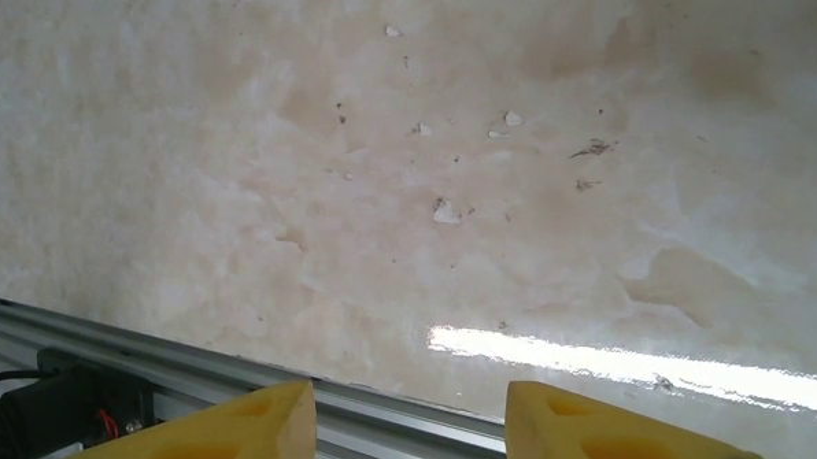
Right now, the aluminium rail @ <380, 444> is 9.3 inches from the gripper tips.
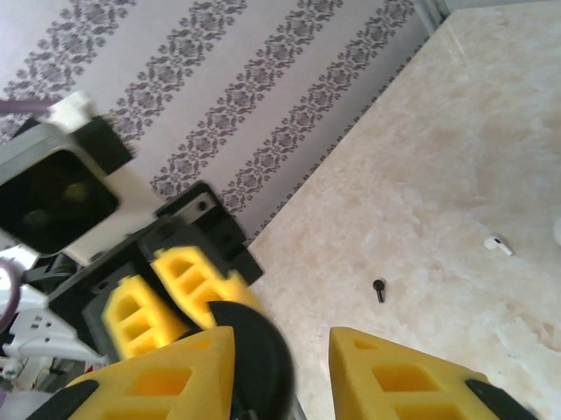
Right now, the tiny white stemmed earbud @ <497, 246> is 15.4 inches from the gripper tips.
